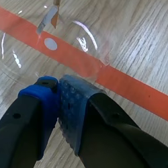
distance camera pixel (133, 87)
Tell me briefly. Answer: The distance between the lens and pixel (133, 87) is 20.1 cm.
Quick one: depth of pixel (149, 93)? Tell me briefly. Answer: The distance from the camera to pixel (149, 93) is 20.1 cm.
Which is the far one, pixel (142, 141) or pixel (161, 63)? Tell me briefly. Answer: When pixel (142, 141) and pixel (161, 63) are compared by camera distance, the farther is pixel (161, 63).
how far away is pixel (163, 39) from pixel (161, 63)
Tell me briefly. Answer: Taking depth into account, pixel (161, 63) and pixel (163, 39) are 2.7 cm apart.
How far away does pixel (115, 81) sit from the point where this was shot? Tell me briefly. Answer: Pixel (115, 81) sits 20.0 cm from the camera.
